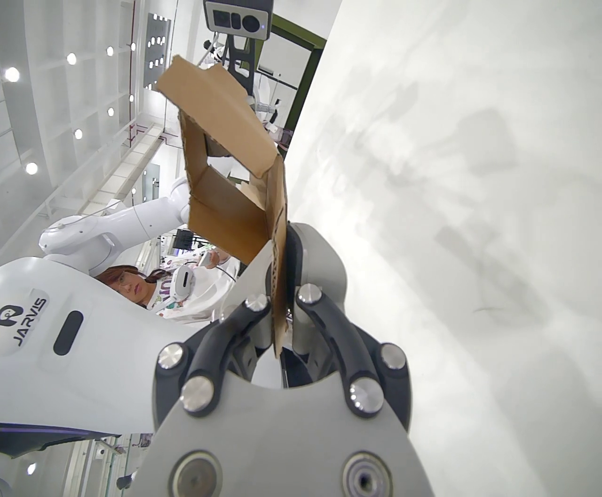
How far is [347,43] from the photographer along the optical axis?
1.434 feet

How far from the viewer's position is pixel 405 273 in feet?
0.847

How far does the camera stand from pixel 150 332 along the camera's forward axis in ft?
1.373

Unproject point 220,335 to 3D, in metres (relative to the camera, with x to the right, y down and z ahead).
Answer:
(-0.024, 0.032, 0.070)

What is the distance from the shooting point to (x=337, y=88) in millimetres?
458

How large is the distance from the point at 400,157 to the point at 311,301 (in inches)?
10.81

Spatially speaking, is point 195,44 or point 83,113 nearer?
point 83,113

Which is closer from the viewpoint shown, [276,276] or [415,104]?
[276,276]

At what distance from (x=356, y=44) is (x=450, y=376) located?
539 millimetres

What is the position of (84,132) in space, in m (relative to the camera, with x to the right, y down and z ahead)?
(-4.832, -2.366, 4.796)

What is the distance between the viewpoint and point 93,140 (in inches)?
200.00

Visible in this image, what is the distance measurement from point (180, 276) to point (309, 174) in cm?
72.8

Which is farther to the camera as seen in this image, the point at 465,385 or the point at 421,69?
the point at 421,69

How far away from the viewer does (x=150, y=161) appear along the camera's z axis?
606.5 centimetres

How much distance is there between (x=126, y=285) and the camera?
0.864m

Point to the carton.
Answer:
(225, 212)

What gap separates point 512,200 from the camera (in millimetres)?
168

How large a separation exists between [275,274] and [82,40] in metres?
7.121
